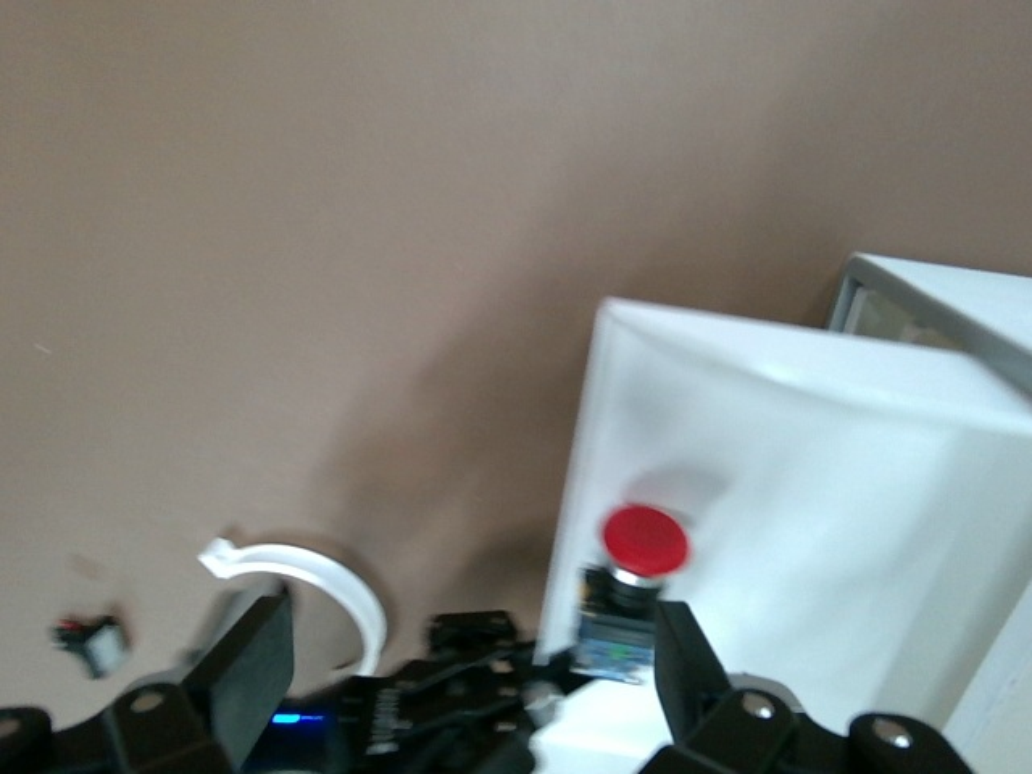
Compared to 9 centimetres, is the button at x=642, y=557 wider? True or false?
false
